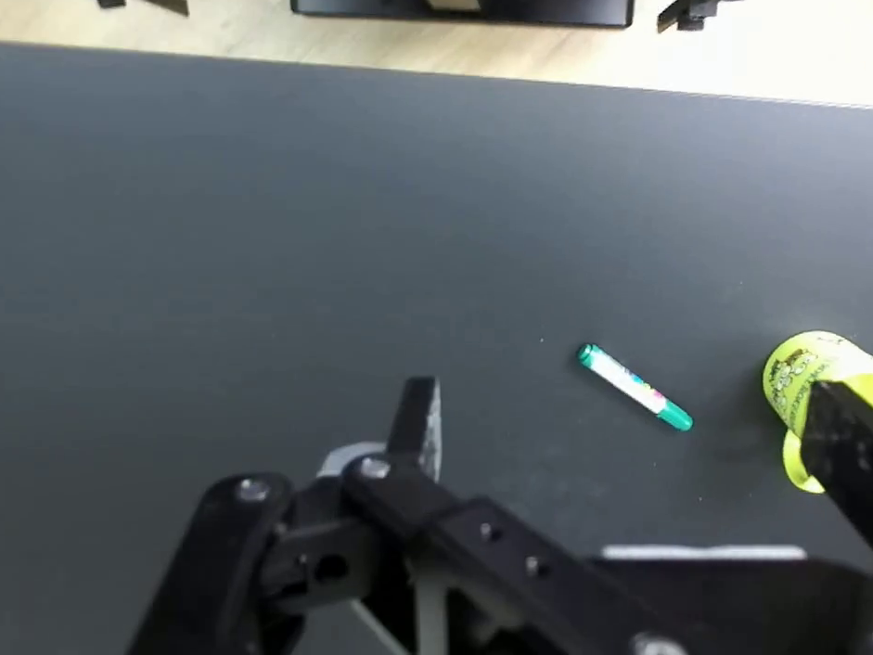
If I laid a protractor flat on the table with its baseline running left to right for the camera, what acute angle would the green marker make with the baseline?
35°.
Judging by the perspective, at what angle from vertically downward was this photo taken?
19°.
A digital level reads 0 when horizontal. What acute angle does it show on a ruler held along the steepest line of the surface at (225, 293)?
0°.
